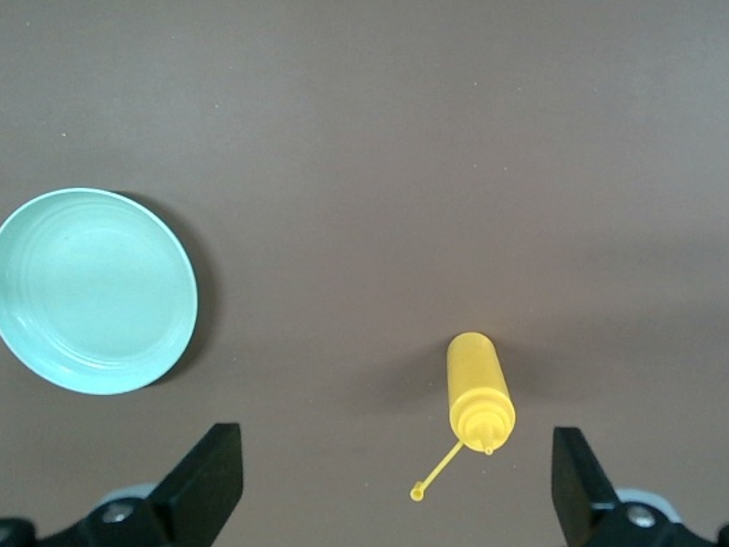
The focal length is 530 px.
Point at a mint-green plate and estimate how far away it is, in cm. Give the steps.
Pixel: (96, 296)
Edges: (95, 189), (95, 394)
Span in the image = 394 - 189 = 205 px
Physical span ≈ 19.8 cm
Distance = focal length × physical span / span in the image = 530 × 19.8 / 205 = 51.2 cm
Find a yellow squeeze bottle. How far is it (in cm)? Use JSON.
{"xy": [480, 406], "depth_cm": 38.0}
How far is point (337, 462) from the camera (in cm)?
54.3
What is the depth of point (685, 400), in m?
0.526
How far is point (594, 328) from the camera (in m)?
0.514
